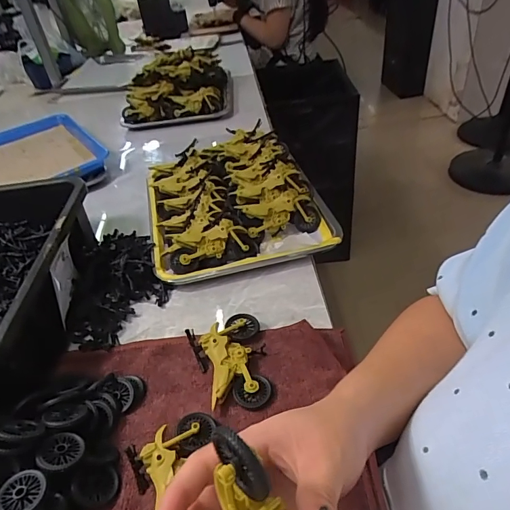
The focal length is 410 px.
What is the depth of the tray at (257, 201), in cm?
65.4
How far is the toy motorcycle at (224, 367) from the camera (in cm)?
43.1
